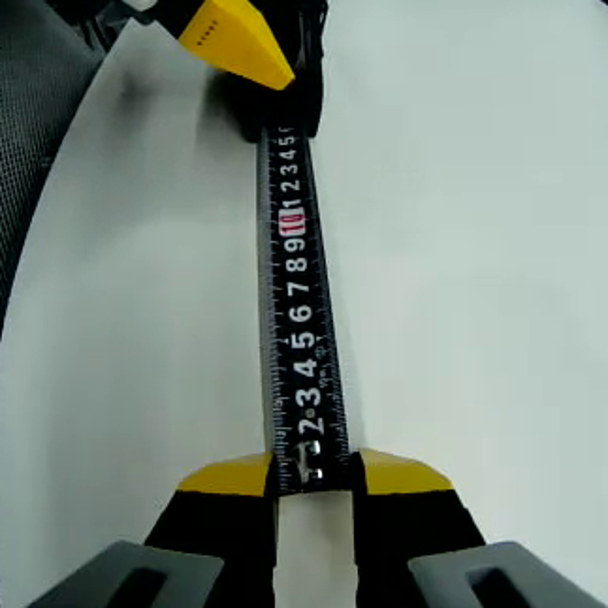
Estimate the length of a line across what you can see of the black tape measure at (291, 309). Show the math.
Actual size ≈ 2.3 cm
Endpoints: (264, 312), (329, 306)
Apparent size = √((329 - 264)² + (312 - 306)²) = 65 px
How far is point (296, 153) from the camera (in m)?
0.174
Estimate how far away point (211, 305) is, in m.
0.156
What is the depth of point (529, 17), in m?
0.277
